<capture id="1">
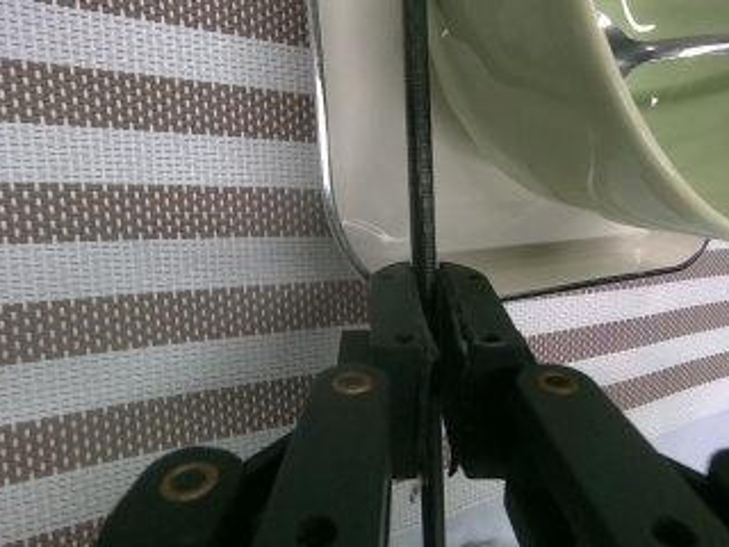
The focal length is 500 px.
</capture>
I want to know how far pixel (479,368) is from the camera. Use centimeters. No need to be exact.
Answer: 7 centimeters
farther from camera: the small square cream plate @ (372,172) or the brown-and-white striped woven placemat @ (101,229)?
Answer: The small square cream plate
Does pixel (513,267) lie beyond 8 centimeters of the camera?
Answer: Yes
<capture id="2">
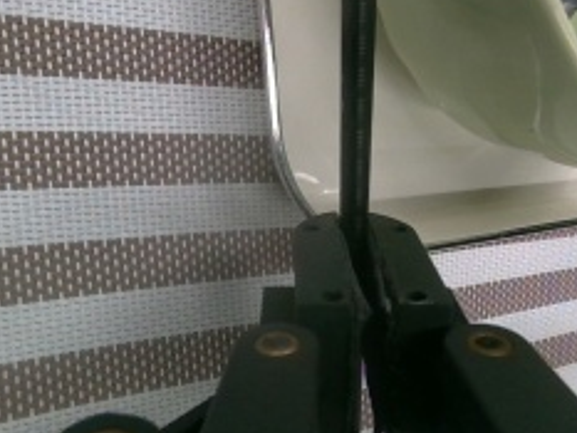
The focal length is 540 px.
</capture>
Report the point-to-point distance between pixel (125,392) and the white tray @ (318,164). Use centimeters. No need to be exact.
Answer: 7 centimeters
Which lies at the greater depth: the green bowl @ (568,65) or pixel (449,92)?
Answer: Pixel (449,92)
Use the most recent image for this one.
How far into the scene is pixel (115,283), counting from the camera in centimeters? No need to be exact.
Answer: 11 centimeters
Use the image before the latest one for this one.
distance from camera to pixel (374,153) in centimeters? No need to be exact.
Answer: 13 centimeters
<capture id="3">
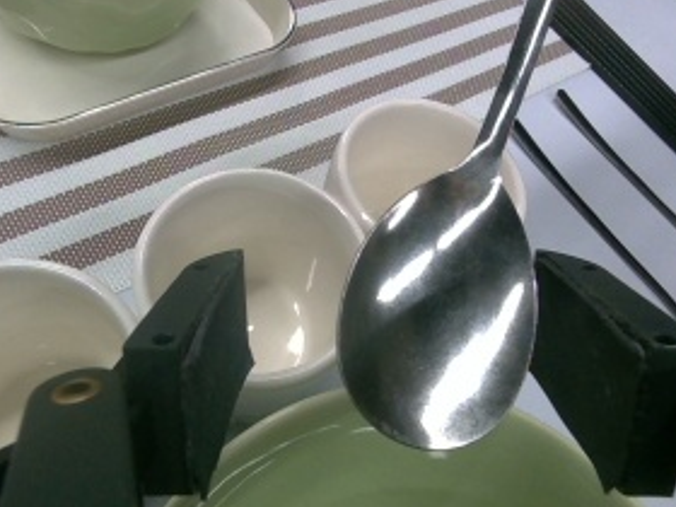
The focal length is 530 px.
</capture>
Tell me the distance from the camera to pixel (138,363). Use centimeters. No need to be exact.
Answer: 7 centimeters
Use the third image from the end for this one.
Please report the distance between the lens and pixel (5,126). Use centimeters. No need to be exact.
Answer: 9 centimeters
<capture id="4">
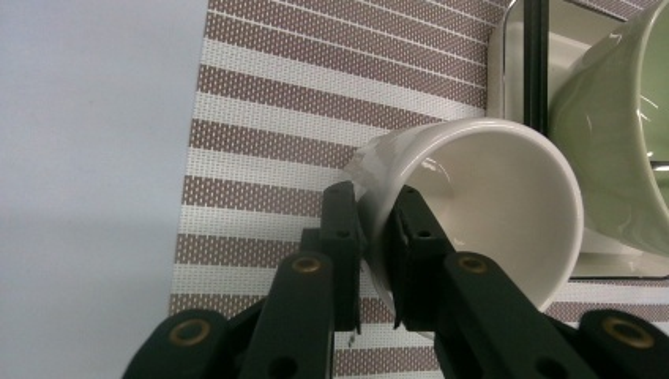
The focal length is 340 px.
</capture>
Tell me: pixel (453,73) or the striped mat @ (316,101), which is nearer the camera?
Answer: The striped mat @ (316,101)
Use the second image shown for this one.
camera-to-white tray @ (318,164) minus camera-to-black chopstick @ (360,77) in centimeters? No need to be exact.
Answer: 5 centimeters
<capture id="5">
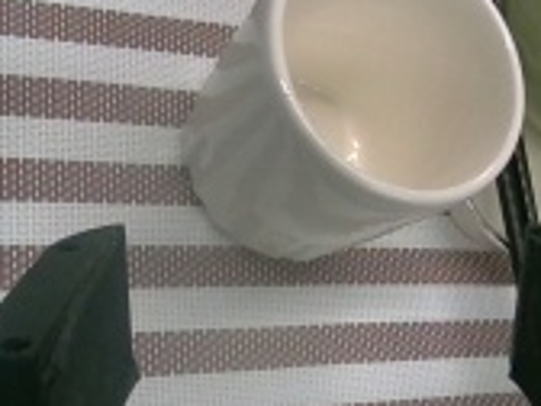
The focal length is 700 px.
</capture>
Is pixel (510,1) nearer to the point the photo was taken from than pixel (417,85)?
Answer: No
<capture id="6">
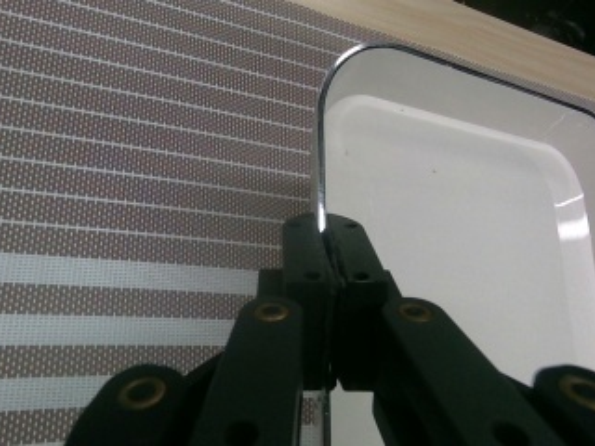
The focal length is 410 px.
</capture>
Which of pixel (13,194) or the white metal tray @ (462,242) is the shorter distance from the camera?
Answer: Pixel (13,194)
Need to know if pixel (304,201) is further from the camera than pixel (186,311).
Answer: Yes
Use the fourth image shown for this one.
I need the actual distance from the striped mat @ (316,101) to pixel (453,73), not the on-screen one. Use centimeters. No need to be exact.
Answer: 8 centimeters
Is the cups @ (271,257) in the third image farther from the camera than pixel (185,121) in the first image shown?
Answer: Yes
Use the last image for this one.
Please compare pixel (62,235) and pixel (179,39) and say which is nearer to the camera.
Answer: Pixel (62,235)
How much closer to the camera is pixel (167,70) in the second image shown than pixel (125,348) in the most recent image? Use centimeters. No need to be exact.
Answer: 4 centimeters
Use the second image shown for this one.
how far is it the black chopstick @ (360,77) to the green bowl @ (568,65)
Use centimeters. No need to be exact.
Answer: 3 centimeters
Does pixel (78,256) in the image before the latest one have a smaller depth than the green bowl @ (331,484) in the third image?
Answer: Yes
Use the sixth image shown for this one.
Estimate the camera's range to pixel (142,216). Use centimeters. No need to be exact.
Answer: 17 centimeters
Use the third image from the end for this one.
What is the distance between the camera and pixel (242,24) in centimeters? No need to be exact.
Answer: 14 centimeters
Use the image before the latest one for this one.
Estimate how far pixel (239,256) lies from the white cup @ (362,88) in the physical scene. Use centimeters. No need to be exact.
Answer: 6 centimeters
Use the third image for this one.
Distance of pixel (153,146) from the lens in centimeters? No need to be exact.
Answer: 22 centimeters
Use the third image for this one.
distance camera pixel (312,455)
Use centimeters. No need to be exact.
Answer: 13 centimeters
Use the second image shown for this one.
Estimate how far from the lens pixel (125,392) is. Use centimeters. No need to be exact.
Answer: 12 centimeters
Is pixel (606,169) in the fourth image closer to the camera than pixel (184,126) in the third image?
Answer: Yes
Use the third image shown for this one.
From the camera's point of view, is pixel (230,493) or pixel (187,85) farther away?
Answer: Pixel (187,85)
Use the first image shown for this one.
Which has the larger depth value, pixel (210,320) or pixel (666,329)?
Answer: Pixel (666,329)
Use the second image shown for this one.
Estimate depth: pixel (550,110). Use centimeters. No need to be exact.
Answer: 10 centimeters
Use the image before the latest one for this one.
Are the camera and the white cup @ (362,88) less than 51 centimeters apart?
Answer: Yes
